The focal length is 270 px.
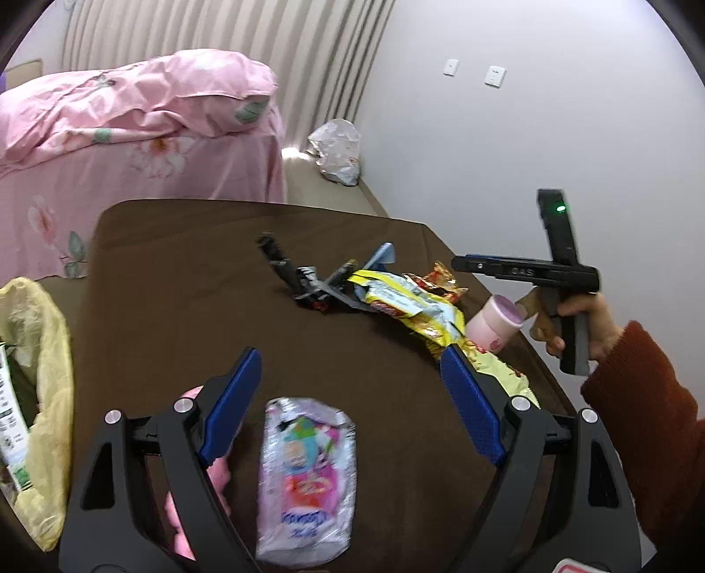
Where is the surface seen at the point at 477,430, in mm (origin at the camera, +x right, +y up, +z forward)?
(42, -49, 73)

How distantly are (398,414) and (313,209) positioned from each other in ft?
1.029

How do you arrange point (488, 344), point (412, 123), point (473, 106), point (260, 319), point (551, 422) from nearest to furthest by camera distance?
point (551, 422) → point (260, 319) → point (488, 344) → point (473, 106) → point (412, 123)

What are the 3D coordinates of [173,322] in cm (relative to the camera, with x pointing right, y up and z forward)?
(-13.9, -3.3, 18.0)

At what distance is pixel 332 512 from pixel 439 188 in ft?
3.886

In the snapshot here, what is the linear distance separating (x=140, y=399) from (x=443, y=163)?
4.009 feet

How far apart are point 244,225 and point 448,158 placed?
100.3 cm

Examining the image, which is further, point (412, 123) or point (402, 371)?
point (412, 123)

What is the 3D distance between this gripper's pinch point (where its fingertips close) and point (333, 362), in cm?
9.1

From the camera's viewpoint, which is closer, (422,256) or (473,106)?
(422,256)

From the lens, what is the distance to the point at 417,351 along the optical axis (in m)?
0.256

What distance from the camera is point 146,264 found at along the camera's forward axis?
0.208 metres

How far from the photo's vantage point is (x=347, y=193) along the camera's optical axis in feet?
5.491

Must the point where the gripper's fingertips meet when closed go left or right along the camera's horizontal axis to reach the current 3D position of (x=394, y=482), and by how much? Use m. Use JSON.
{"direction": "right", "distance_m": 0.031}

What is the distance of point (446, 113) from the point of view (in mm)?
983

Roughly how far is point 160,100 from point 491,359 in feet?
1.780

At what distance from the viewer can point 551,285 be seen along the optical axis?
0.212m

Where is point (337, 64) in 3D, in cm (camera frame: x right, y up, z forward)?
(-9.1, 164.9, 156.6)

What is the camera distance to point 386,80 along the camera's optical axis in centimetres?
145.0

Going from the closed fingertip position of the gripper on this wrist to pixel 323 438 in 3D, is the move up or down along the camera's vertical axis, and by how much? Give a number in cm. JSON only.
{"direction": "down", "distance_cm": 6.4}

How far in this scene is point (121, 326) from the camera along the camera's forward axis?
0.501 ft

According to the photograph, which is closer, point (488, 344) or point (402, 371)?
point (402, 371)

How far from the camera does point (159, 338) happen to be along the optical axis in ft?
0.539

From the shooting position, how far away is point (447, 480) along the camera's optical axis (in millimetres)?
158

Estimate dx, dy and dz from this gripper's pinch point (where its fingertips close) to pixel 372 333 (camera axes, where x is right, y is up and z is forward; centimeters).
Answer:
(2.2, -1.4, 12.5)

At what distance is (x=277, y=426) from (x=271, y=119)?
1.549 feet

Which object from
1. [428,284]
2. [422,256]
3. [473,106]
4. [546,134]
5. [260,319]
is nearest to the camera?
[260,319]
